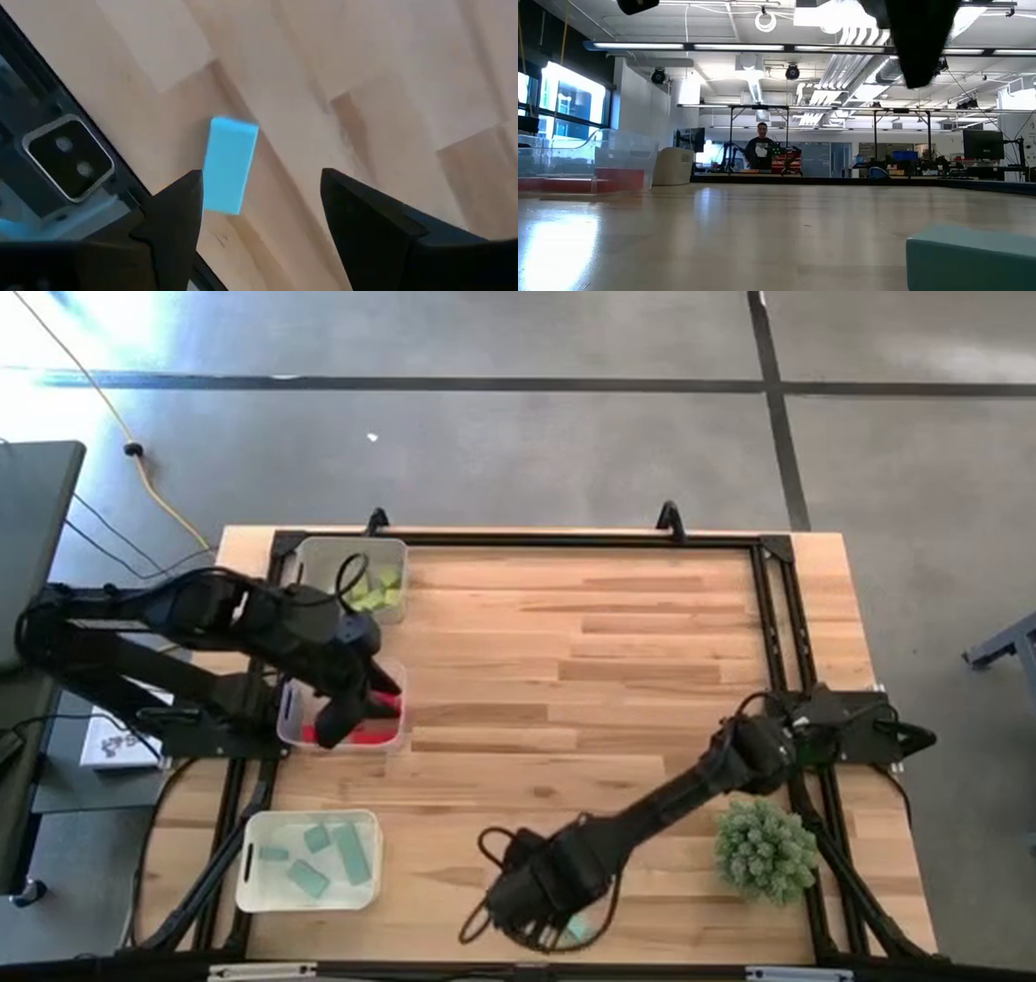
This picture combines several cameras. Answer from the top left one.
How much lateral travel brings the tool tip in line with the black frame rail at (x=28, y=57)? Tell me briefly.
141 millimeters left or so.
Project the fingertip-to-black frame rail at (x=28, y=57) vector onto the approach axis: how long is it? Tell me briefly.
Approximately 87 millimeters.
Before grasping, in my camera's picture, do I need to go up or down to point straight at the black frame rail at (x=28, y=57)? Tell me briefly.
Looks like up.
